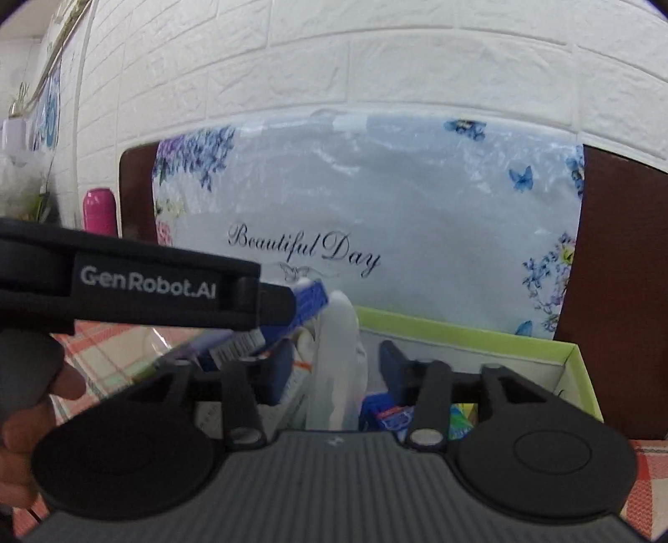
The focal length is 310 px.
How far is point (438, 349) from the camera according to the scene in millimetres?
229

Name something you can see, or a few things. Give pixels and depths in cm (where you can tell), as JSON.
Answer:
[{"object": "pink bottle", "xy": [99, 211], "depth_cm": 39.1}, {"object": "translucent white plastic tube", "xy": [338, 359]}]

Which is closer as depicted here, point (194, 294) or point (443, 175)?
point (194, 294)

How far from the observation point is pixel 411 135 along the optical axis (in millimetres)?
212

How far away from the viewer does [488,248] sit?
20.8 cm

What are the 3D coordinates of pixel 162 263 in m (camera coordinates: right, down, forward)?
(-0.040, -0.002, 0.064)

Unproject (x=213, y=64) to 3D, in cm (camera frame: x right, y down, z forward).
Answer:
(-15.2, -25.9, 30.1)

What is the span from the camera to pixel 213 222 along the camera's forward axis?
0.329 meters

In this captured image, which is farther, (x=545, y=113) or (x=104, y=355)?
(x=104, y=355)

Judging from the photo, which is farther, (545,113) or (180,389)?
(545,113)

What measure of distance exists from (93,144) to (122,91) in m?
0.193

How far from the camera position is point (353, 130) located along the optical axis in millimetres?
231

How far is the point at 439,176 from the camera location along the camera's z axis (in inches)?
8.31

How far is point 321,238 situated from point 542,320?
198 millimetres

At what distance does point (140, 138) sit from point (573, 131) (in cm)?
57.1

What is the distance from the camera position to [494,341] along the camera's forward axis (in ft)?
0.686

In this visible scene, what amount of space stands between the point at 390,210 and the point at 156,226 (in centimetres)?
33.5

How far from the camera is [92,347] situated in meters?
0.300
